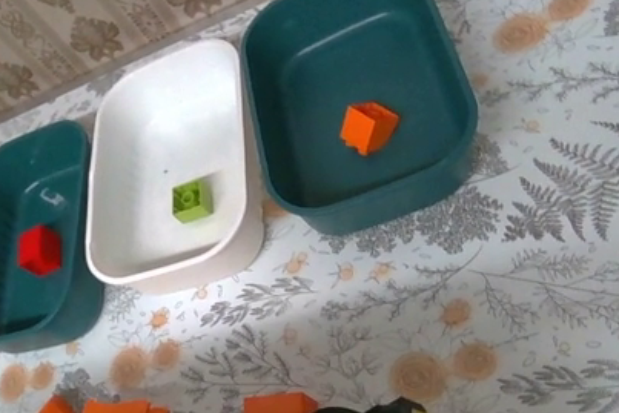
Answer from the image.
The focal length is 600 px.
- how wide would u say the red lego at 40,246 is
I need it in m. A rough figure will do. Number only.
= 0.04
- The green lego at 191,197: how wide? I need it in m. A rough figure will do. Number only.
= 0.04
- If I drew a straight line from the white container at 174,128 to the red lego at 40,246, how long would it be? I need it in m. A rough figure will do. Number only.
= 0.19
